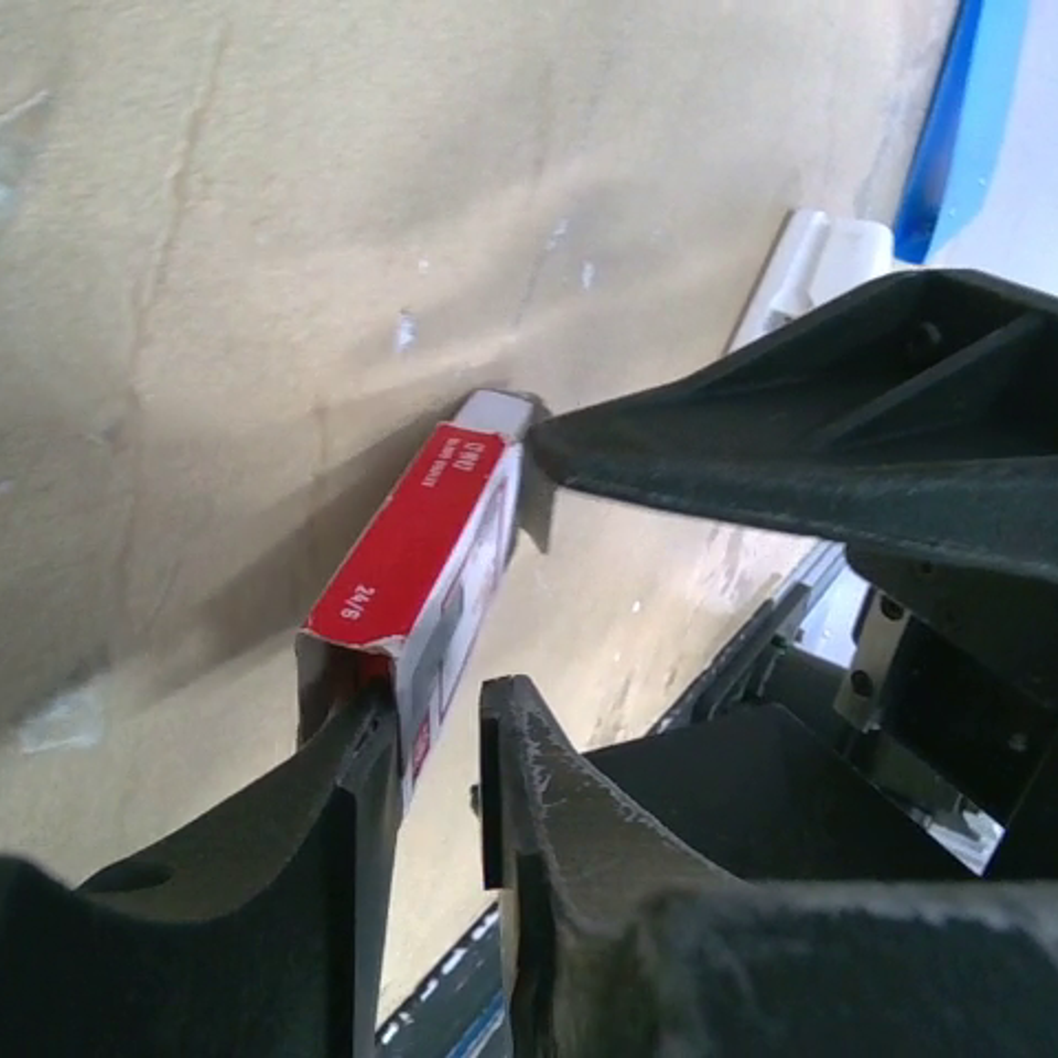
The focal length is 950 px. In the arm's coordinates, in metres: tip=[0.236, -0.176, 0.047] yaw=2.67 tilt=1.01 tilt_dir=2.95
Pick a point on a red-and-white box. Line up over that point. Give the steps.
Red-and-white box: at (395, 618)
Going straight down, the gripper lands at: (259, 606)
Error right in the picture ≈ -0.006 m (measured parallel to the ground, though from here the point appears right of the landing spot)
Error up in the picture ≈ 0.017 m
Picture right, in the arm's axes = (cos(yaw), sin(yaw)) = (cos(2.67), sin(2.67)) = (-0.891, 0.454)
Picture up, in the arm's axes = (-sin(yaw), cos(yaw)) = (-0.454, -0.891)
Move = error right · picture right + error up · picture up = -0.006 · (-0.891, 0.454) + 0.017 · (-0.454, -0.891) = (-0.002, -0.018) m
Goal = tip + move = (0.236, -0.176) + (-0.002, -0.018) = (0.234, -0.194) m
Length of the move = √((-0.002)² + (-0.018)²) = 0.018 m
Already lined up (within 0.02 m)? 0.018 < 0.02, so yes
